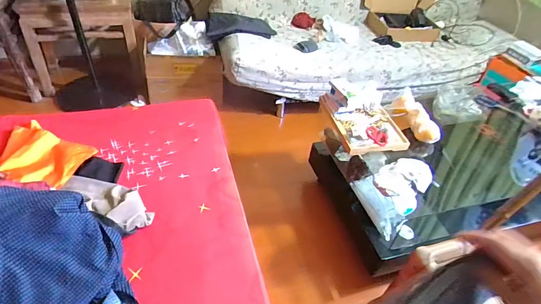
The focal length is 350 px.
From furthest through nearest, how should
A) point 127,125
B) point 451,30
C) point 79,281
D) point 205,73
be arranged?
point 451,30 → point 205,73 → point 127,125 → point 79,281

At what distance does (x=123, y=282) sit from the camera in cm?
71.6

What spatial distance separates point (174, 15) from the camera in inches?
80.26

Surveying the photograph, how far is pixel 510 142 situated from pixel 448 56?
66.8 cm

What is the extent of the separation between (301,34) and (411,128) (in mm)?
1062

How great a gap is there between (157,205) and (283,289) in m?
0.646

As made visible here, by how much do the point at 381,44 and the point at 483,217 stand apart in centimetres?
119.8

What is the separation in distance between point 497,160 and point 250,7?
201.1 centimetres

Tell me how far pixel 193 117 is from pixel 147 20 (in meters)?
1.225

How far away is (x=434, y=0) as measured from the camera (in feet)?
8.097

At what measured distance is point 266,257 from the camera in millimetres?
1436

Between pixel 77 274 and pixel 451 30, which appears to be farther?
pixel 451 30

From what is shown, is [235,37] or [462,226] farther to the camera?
[462,226]

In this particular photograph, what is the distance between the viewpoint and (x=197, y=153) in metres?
1.036

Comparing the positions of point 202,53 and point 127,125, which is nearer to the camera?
point 127,125

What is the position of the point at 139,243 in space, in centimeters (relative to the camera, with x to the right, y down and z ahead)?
(-29.6, 20.5, 79.5)

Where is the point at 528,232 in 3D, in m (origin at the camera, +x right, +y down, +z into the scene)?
(1.069, 0.333, 1.463)

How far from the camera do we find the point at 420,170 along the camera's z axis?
3.734 ft

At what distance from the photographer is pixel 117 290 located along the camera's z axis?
69.9 cm

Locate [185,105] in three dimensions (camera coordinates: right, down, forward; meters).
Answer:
(-0.297, -0.164, 1.230)

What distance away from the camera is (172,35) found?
1.961 metres

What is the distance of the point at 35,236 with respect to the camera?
2.182ft

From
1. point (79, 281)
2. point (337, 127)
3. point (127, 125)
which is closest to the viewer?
point (79, 281)
